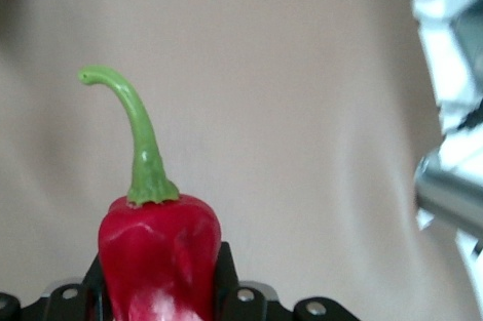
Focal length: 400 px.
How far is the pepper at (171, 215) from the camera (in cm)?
12.9
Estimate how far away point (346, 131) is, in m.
0.355
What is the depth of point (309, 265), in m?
0.379
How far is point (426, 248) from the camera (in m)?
0.411
